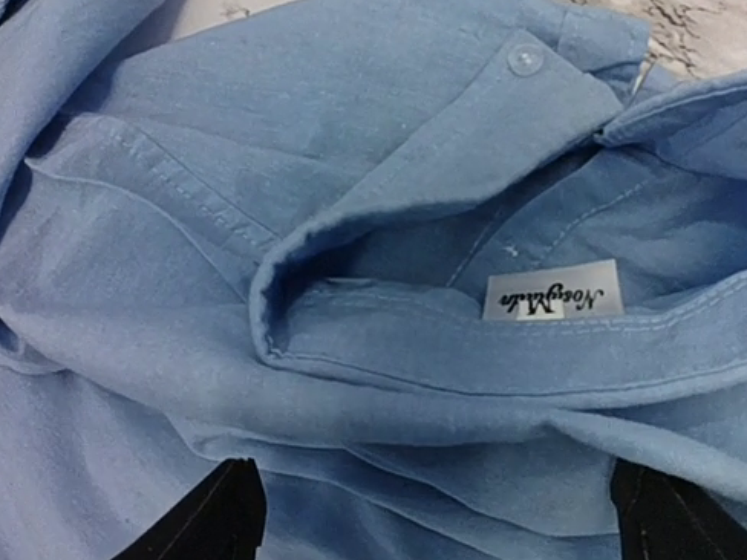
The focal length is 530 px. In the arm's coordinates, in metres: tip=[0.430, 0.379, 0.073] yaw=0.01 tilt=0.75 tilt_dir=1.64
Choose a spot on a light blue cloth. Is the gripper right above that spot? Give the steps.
Light blue cloth: at (231, 234)
Where the gripper would land: (436, 478)
Gap right in the image ≈ -0.055 m
Gap up in the image ≈ 0.059 m
Image right, in the arm's axes = (cos(yaw), sin(yaw)) = (cos(0.01), sin(0.01)) = (1.000, 0.010)
Image up, in the arm's axes = (-sin(yaw), cos(yaw)) = (-0.010, 1.000)
Move = gap right × image right + gap up × image up = -0.055 × (1.000, 0.010) + 0.059 × (-0.010, 1.000) = (-0.056, 0.058) m
Target = tip + move = (0.430, 0.379) + (-0.056, 0.058) = (0.374, 0.437) m
Length of the move = √((-0.056)² + 0.058²) = 0.081 m
Lined up (within 0.02 m)? 0.081 ≥ 0.02, so no
